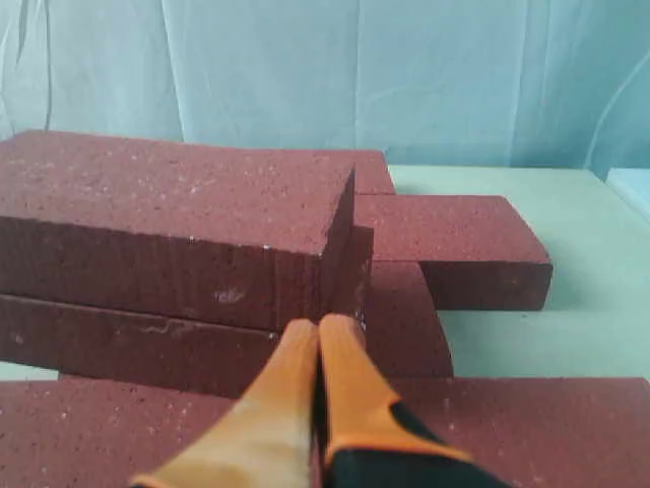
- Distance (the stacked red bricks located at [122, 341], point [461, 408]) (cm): 19.2
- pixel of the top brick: [173, 188]
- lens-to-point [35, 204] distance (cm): 25.5
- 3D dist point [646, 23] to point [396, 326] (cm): 52.0
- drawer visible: N
